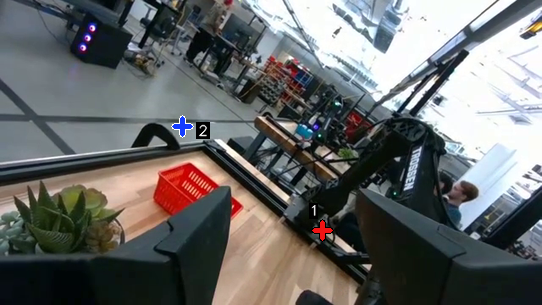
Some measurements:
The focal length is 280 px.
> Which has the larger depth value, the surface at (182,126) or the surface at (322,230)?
surface at (182,126)
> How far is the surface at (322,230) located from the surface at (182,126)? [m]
2.71
